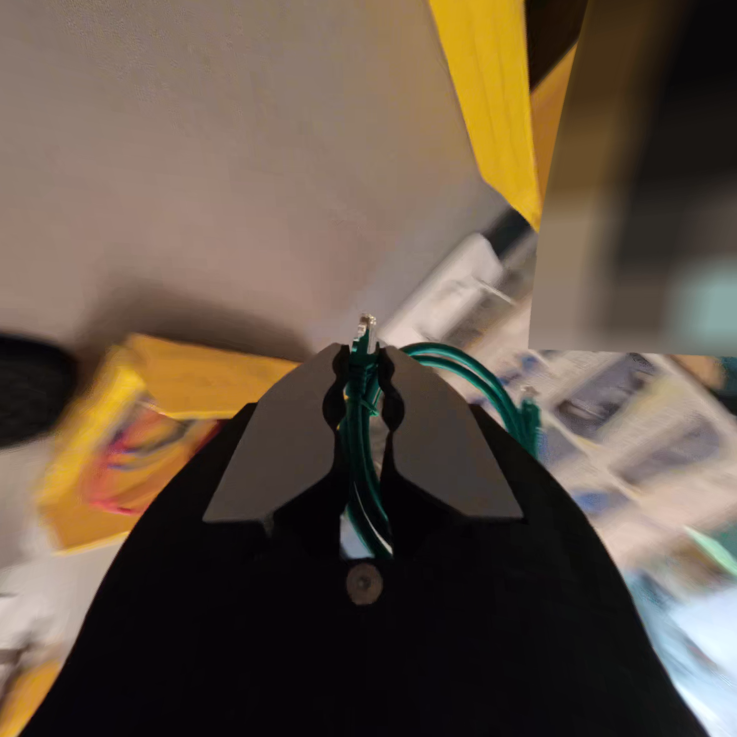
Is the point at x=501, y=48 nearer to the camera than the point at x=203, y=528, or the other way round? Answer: point at x=203, y=528
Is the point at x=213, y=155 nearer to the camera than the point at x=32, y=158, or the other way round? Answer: point at x=32, y=158
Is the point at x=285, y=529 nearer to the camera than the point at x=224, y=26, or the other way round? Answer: point at x=285, y=529
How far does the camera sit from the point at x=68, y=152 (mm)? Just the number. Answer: 175
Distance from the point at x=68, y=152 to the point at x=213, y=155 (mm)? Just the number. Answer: 78
